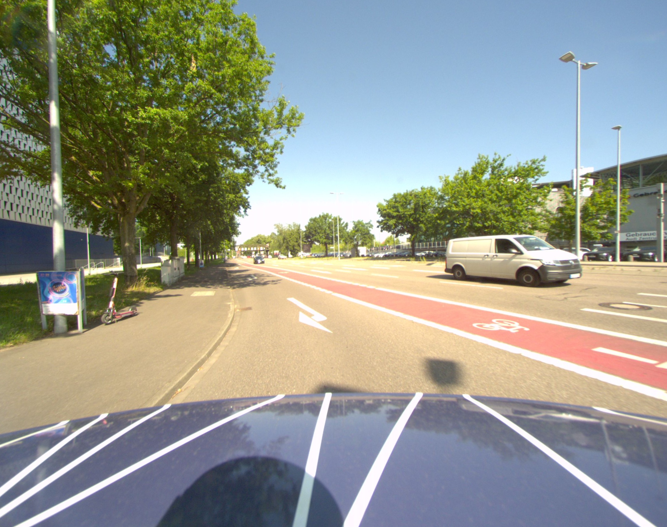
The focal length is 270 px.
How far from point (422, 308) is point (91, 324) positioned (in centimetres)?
863

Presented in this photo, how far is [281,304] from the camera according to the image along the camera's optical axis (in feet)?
31.1

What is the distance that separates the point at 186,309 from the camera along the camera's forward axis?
8607 millimetres

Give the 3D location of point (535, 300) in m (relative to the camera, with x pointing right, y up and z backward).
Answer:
(5.93, -1.10, -8.01)

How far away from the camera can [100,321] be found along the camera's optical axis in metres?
5.85

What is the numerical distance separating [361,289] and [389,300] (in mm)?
2873

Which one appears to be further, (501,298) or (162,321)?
(501,298)

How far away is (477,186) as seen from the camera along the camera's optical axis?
29.8 meters

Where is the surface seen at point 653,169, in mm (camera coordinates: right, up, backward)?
(42017, 12335, -35842)

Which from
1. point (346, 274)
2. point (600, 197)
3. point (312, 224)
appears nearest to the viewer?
point (346, 274)

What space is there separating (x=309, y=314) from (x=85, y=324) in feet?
17.5

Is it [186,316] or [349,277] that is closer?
[186,316]

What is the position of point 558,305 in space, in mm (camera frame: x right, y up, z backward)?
(5986, -1121, -7281)

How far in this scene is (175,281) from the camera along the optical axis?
16131mm

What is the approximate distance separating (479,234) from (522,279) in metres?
27.9

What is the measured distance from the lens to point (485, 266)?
35.9 feet

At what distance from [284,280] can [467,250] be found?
11.0 m

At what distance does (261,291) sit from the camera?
512 inches

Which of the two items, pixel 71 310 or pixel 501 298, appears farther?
pixel 501 298

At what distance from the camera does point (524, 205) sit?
28238mm

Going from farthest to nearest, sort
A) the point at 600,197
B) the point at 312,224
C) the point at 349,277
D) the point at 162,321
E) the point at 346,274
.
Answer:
the point at 312,224 > the point at 600,197 > the point at 346,274 > the point at 349,277 > the point at 162,321

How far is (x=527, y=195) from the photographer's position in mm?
29771

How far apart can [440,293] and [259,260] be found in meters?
44.4
